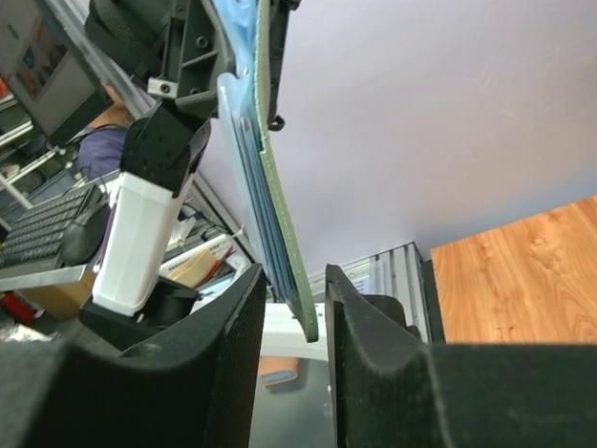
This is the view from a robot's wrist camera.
depth from camera for the surface at (x=142, y=158)
Report lengths in inches. Just the number.

14.1

what depth is the surface at (x=143, y=169) at
Report lengths in inches. Just the number.

14.3

the depth at the surface at (x=181, y=154)? Report lengths in inches. Just the number.

14.0

What is the distance between the camera and the surface at (x=208, y=95)? Report lengths in inches. Just the number.

8.9

Out of the surface at (x=62, y=128) and the surface at (x=280, y=249), which is closer in?

surface at (x=280, y=249)

